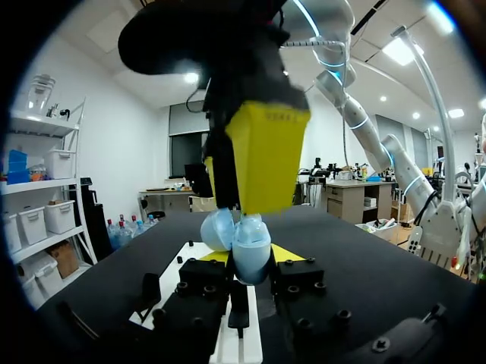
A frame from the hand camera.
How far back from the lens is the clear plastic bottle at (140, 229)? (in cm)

Approximately 135.4 centimeters.

